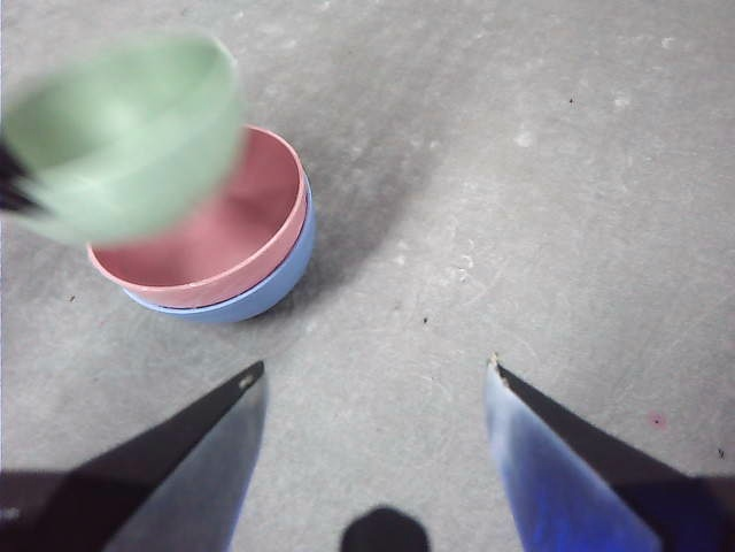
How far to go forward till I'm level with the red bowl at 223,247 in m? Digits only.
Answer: 0.291
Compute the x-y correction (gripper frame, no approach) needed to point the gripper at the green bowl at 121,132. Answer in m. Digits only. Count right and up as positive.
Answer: (-0.168, 0.035)
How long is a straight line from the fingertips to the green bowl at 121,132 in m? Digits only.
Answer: 0.295
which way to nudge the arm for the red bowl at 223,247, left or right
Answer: left
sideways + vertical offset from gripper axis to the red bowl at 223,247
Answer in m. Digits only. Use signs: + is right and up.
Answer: (-0.126, -0.062)
